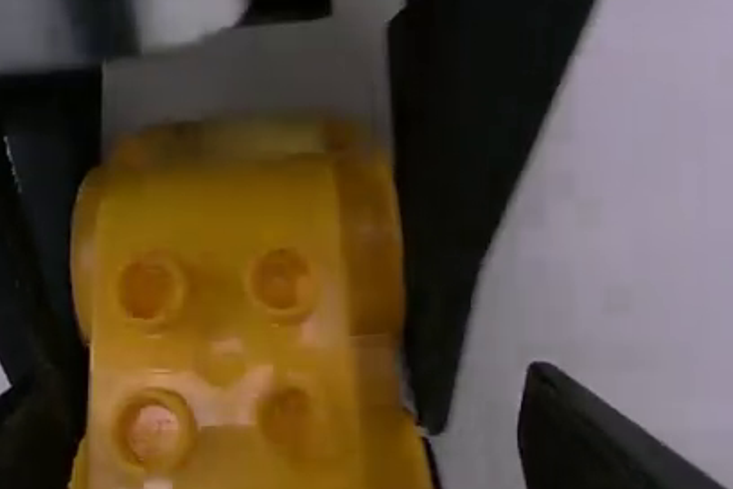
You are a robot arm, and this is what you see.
sideways and up-down fingertip shift to the yellow build @ (232, 340) ... Left by 0.3 in; up by 0.4 in
depth at the yellow build @ (232, 340) ... 3.6 in
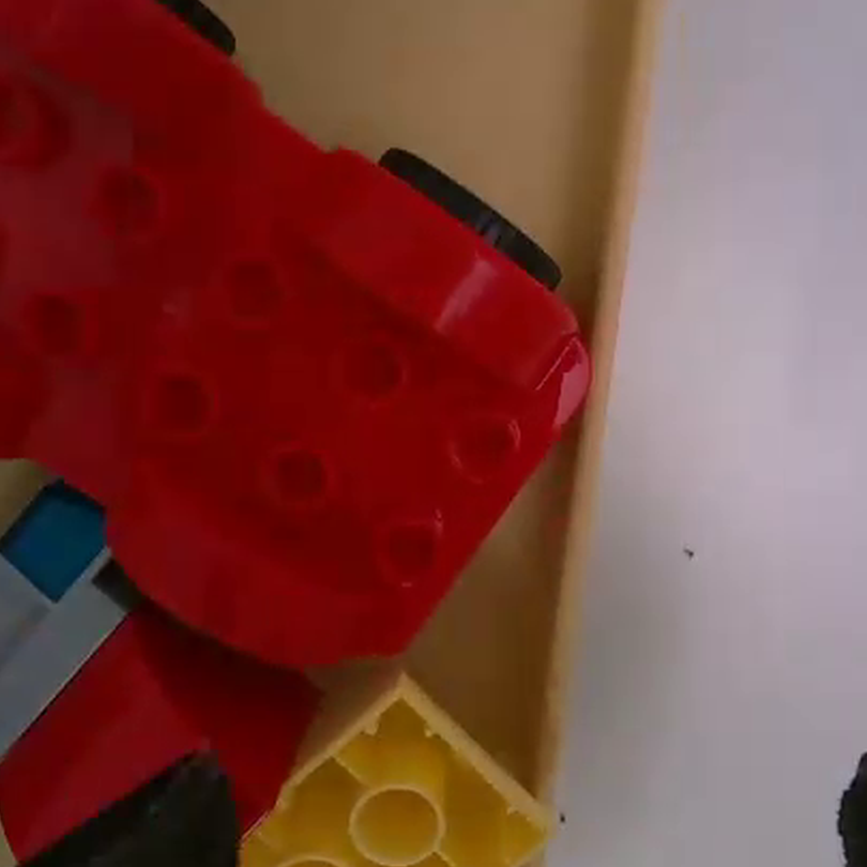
sideways and up-down fingertip shift to the tray @ (600, 373) ... Right by 0.4 in; up by 1.5 in
depth at the tray @ (600, 373) ... 4.5 in
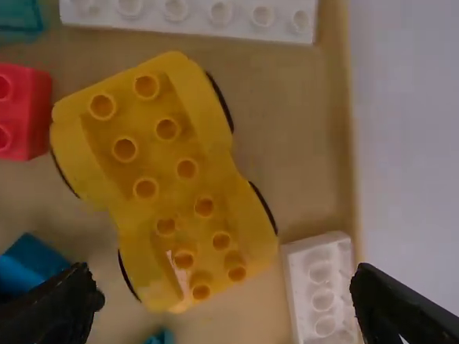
sideways and up-down fingertip shift to the small white block @ (322, 292) ... Right by 2.0 in; down by 1.9 in
depth at the red block @ (9, 110) ... 4.0 in
